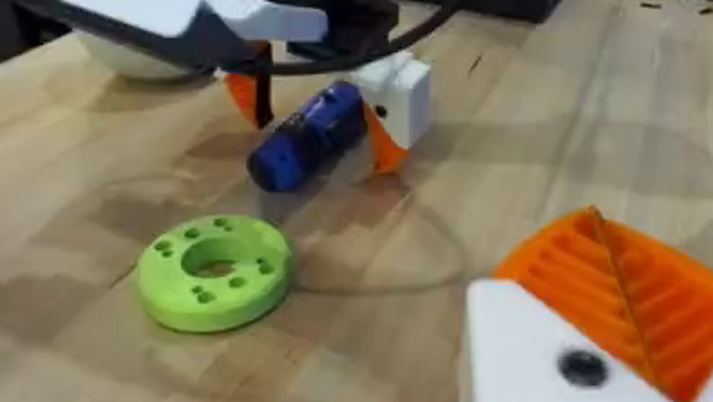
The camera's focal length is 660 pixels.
Taking depth into account, what's the distance between the point at (225, 245) and the point at (650, 181)? Tell me briefly.
Around 32.3 centimetres, point to point.

Depth check: which is nearer the camera, the point at (247, 227) or the point at (47, 154)? Tell me briefly.
The point at (247, 227), I think.

Say which is more distant from the camera: the point at (650, 181) or the point at (230, 259). Tell me briefly.
The point at (650, 181), I'd say.

Is the point at (382, 113) or the point at (668, 372) the nearer one? Tell me briefly.
Should be the point at (668, 372).

